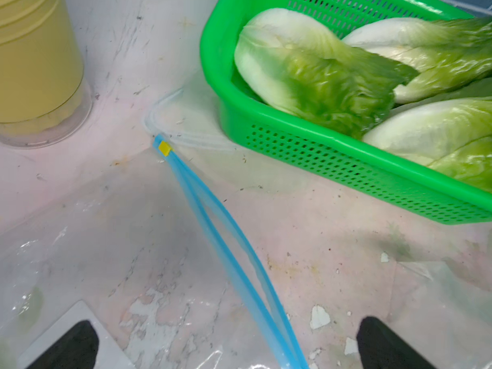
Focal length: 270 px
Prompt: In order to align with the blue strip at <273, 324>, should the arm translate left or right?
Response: right

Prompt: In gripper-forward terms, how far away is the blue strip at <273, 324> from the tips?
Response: 9.1 centimeters

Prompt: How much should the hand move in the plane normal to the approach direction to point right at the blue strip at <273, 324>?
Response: right by 4.1 centimeters, down by 13.2 centimeters

